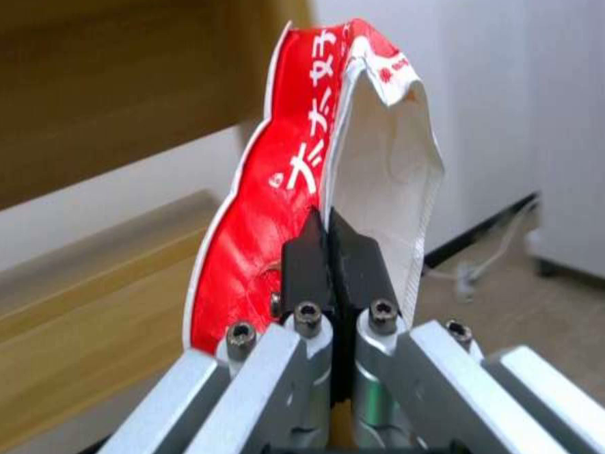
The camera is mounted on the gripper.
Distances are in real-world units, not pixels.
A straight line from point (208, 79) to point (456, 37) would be 109.9 centimetres long.
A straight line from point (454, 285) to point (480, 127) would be 51.1 centimetres long.
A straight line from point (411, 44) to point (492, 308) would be 70.8 centimetres long.
